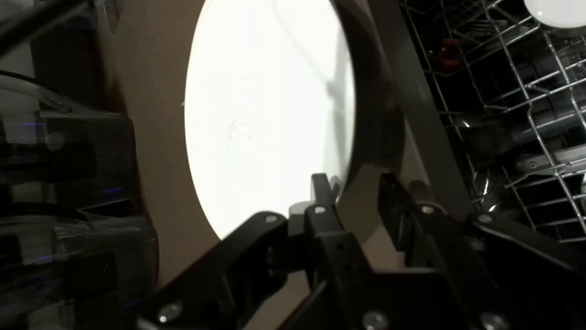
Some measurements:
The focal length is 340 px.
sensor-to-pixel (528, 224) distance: 42.9 cm.
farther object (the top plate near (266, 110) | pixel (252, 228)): The top plate near (266, 110).
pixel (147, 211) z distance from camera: 54.0 cm.
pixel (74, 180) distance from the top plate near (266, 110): 43.6 cm.
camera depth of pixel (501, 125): 42.2 cm.
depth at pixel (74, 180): 52.2 cm.
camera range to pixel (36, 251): 43.4 cm.
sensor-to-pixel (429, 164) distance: 18.4 cm.
